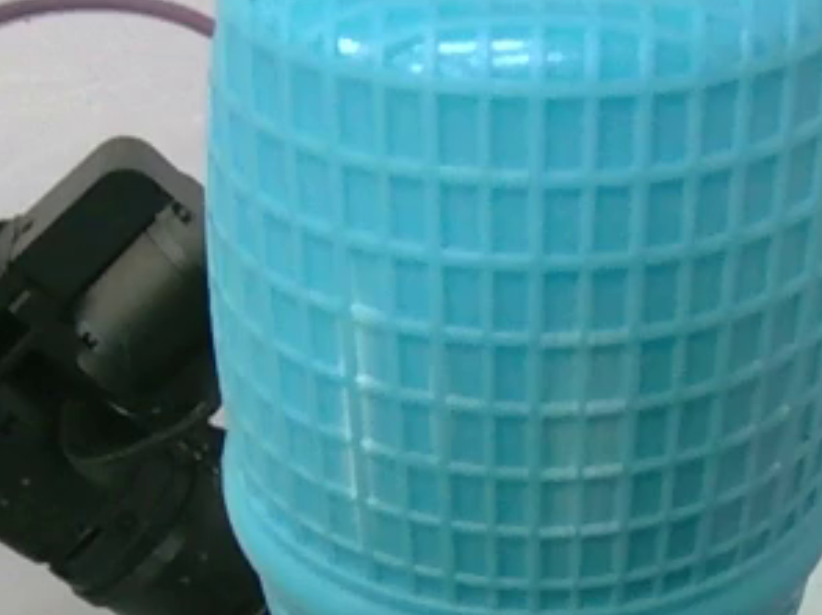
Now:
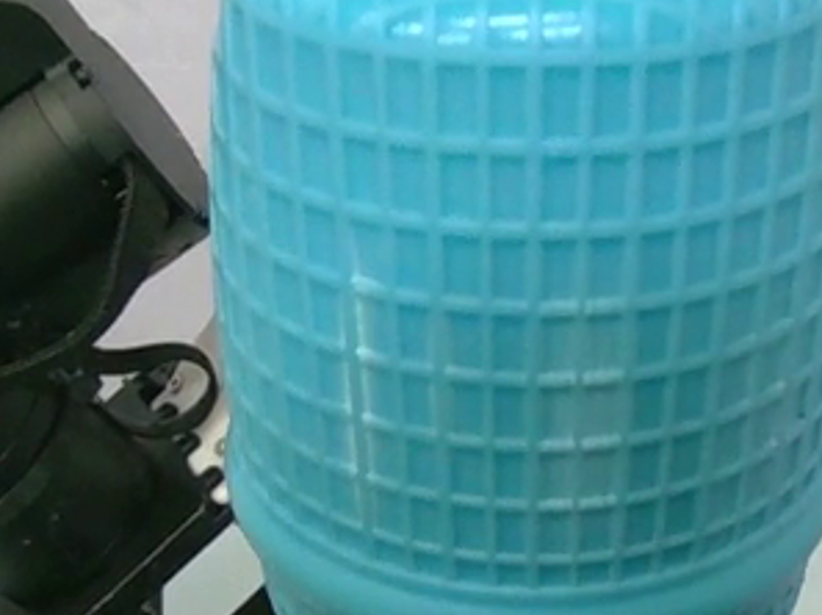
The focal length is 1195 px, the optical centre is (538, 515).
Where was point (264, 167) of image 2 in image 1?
moved
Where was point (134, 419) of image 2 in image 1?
hidden
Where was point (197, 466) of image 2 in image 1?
hidden
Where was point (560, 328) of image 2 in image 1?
moved
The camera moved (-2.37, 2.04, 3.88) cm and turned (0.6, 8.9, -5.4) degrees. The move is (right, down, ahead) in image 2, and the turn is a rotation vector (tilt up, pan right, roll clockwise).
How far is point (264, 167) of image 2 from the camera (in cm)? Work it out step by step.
Same point in image 1: it moved, so can't triangulate
Depth ≈ 6.5 cm
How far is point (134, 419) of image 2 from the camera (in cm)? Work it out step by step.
Same point in image 1: hidden, so can't triangulate
Depth ≈ 34.0 cm
